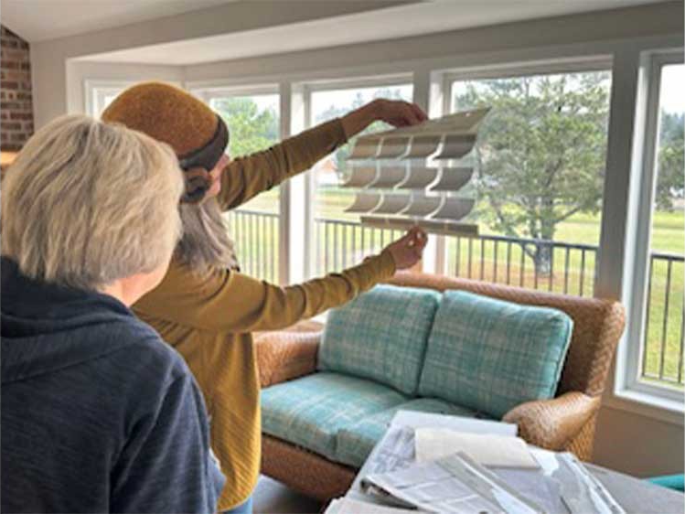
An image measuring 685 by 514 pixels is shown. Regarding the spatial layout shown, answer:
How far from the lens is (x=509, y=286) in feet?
9.88

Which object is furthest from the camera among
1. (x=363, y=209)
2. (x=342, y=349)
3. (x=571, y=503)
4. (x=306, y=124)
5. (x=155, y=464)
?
(x=306, y=124)

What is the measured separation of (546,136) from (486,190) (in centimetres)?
38

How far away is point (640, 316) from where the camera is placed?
2.80 m

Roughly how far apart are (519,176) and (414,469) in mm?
2029

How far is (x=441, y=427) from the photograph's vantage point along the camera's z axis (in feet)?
5.30

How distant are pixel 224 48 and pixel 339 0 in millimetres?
1139

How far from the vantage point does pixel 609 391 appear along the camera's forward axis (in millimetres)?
2804

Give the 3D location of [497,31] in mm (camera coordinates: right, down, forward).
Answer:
(702, -1024, 2941)

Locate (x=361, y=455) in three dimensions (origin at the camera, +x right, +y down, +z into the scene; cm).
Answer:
(7, 73, 239)

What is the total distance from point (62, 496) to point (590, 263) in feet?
8.77

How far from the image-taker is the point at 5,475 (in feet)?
2.25

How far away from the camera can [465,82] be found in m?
3.25

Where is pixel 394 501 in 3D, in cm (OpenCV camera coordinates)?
(10, 47, 124)

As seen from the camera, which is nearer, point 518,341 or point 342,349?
point 518,341

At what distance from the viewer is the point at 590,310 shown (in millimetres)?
2620

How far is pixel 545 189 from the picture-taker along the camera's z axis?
3023 millimetres

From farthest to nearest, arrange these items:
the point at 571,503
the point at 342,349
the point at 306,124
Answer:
the point at 306,124
the point at 342,349
the point at 571,503

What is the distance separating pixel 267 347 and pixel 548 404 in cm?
132

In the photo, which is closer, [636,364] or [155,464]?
[155,464]

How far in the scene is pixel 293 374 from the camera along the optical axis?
3129 millimetres

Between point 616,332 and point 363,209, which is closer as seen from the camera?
point 363,209

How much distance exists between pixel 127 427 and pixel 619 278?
2473mm
